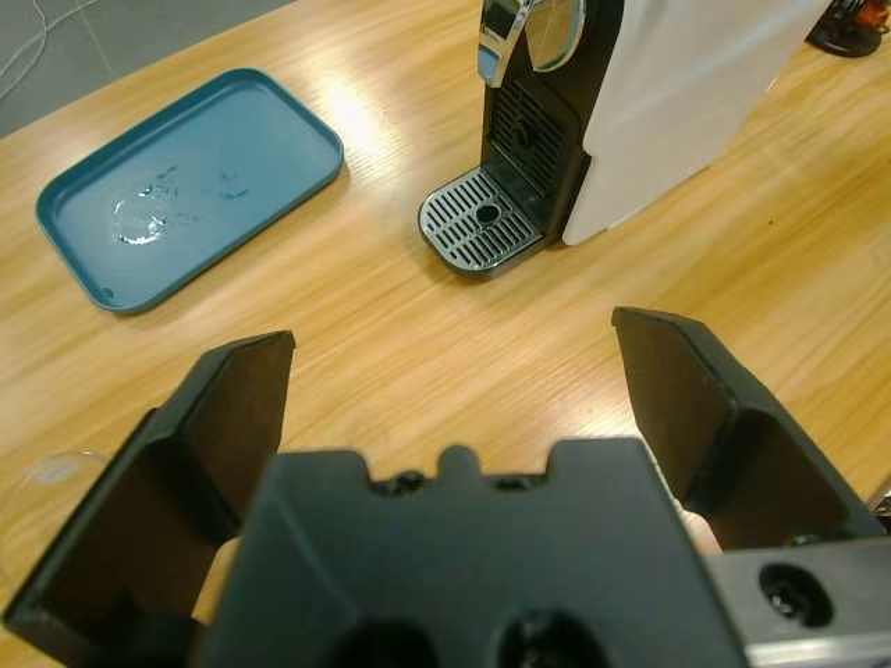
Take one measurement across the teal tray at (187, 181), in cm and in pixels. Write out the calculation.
Physical span ≈ 24.0 cm
Edge pixels: (68, 268), (302, 104)
Span in the image = √((302 - 68)² + (268 - 104)²) = 286 px
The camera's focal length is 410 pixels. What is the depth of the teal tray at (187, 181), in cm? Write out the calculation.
Depth = focal length × physical span / span in the image = 410 × 24.0 / 286 = 34.4 cm
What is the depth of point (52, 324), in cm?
31.7
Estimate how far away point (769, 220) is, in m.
0.352
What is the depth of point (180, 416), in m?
0.073
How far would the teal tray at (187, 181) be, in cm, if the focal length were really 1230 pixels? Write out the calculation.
Depth = focal length × physical span / span in the image = 1230 × 24.0 / 286 = 103.2 cm
